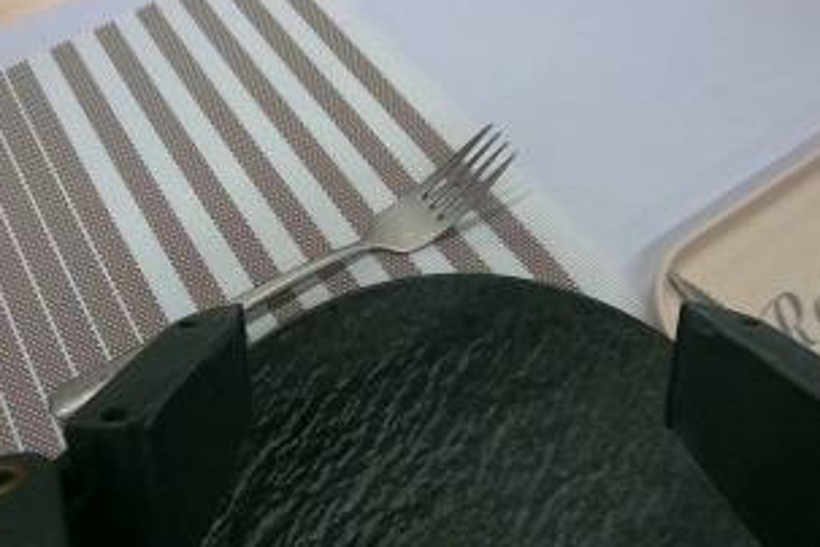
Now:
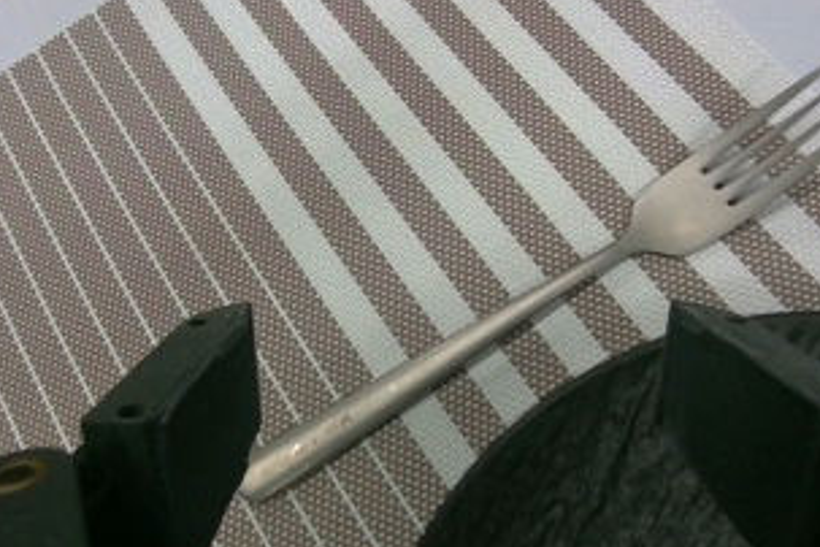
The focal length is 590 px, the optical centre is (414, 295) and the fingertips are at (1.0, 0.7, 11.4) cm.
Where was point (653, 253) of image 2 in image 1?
[386, 250]
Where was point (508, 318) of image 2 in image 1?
[277, 287]
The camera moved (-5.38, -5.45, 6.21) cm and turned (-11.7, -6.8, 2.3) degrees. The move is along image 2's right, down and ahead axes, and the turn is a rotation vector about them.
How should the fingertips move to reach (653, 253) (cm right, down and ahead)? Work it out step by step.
Match in image 1: (386, 250)
Lens distortion: small
Corrected for the turn = (386, 250) rotated by (11.7, 6.8, -2.3) degrees = (452, 125)
Shift in x = 452 - 653 = -201 px
Pixels from centre = 452 - 414 = 38 px
Depth = (focal length * move right - pixels from centre * move ahead) / shift = (590 * (-5.38) - 38 * 6.21) / (-201) = (-3174.2 - 235.98) / (-201) = -3410.18 / (-201) = 17.0 cm
Right of the camera = (x - centre x) * depth / focal length = (653 - 414) * 17.0 / 590 = 6.9 cm
Down from the camera = (y - centre y) * depth / focal length = (253 - 295) * 17.0 / 590 = -1.2 cm
Offset = (right, down, depth) - fingertips = (6.9, -1.2, 17.0) - (1.0, 0.7, 11.4) = (5.9, -1.9, 5.6) cm
Between the fingers? no
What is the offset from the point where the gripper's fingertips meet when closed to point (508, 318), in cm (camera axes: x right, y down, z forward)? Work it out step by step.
Match in image 1: (277, 287)
Lens distortion: small
Corrected for the turn = (277, 287) rotated by (11.7, 6.8, -2.3) degrees = (344, 170)
Shift in x = 344 - 508 = -164 px
Pixels from centre = 344 - 414 = -70 px
Depth = (focal length * move right - pixels from centre * move ahead) / shift = (590 * (-5.38) - (-70) * 6.21) / (-164) = (-3174.2 - (-434.7)) / (-164) = -2739.5 / (-164) = 16.7 cm
Right of the camera = (x - centre x) * depth / focal length = (508 - 414) * 16.7 / 590 = 2.7 cm
Down from the camera = (y - centre y) * depth / focal length = (318 - 295) * 16.7 / 590 = 0.7 cm
Offset = (right, down, depth) - fingertips = (2.7, 0.7, 16.7) - (1.0, 0.7, 11.4) = (1.7, 0.0, 5.3) cm
Between the fingers? no
